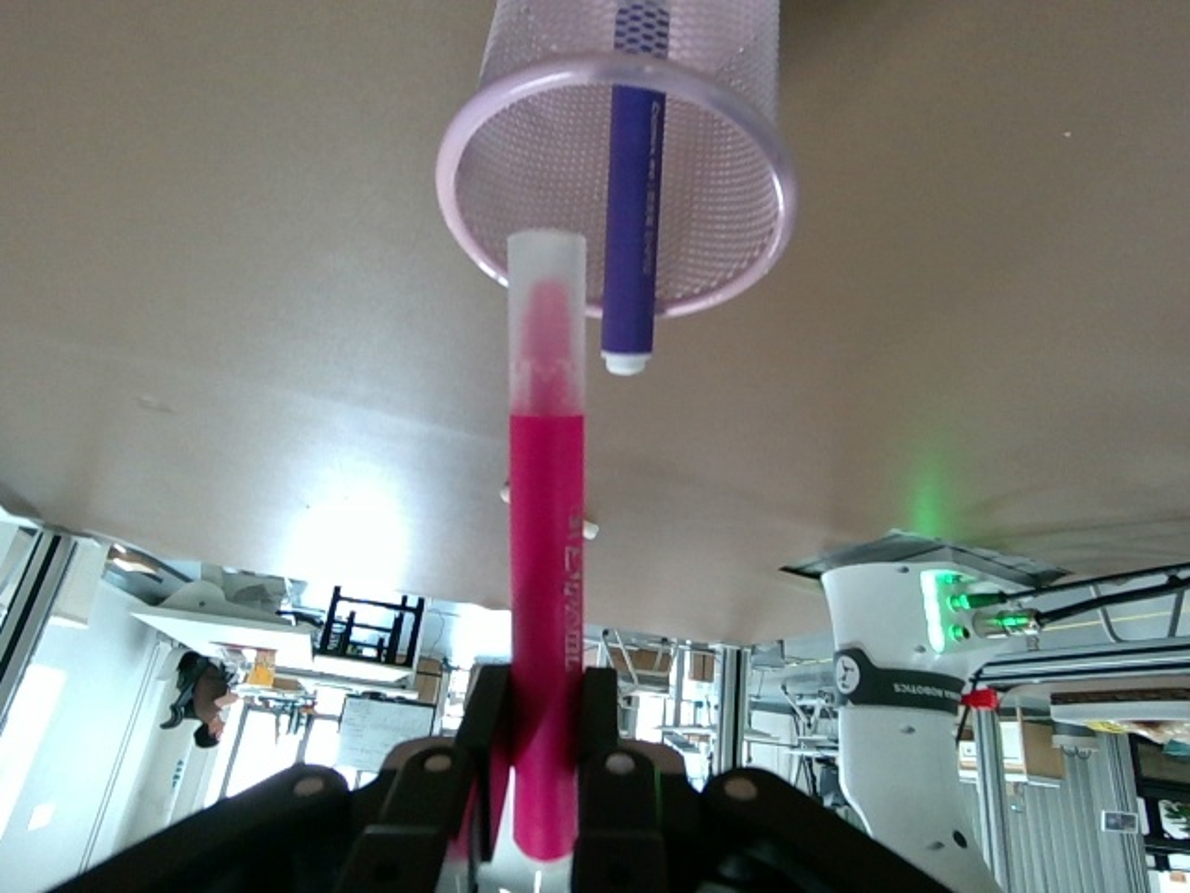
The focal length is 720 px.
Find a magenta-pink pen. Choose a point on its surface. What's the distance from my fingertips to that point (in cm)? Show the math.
Where the fingertips would meet: at (552, 711), depth ≈ 16.4 cm
Magenta-pink pen: at (547, 259), depth ≈ 13.5 cm
Ahead = object depth − fingertip depth = 13.5 − 16.4 = -2.9 cm
Right of the fingertips ≈ 0.1 cm
Down from the fingertips ≈ -9.5 cm
Total distance = √(ahead² + right² + down²) = √((-2.9)² + 0.1² + (-9.5)²) = 9.9 cm
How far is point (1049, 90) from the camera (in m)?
0.23
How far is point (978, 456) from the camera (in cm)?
48.9
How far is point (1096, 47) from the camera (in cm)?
21.8
